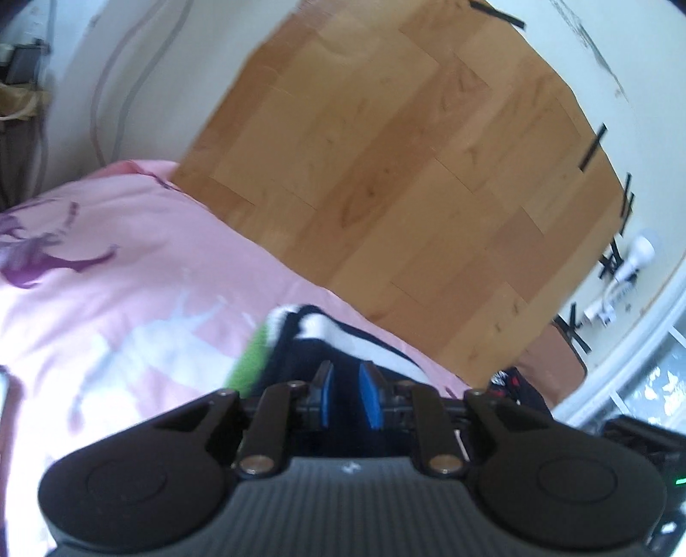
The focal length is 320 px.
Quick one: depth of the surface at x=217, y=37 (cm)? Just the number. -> 34.1
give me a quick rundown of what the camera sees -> A black gripper is at the bottom of the view, in front of a bunched dark cloth with white and green parts on a pink patterned sheet. Behind it is a tilted wood-look panel against a pale wall with strips of black tape. There's a white lamp-like fixture and part of a window on the right.
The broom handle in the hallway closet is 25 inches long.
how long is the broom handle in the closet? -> 25 inches
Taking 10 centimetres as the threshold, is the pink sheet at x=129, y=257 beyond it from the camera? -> Yes
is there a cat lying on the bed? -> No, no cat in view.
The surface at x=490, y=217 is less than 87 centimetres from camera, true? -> Yes
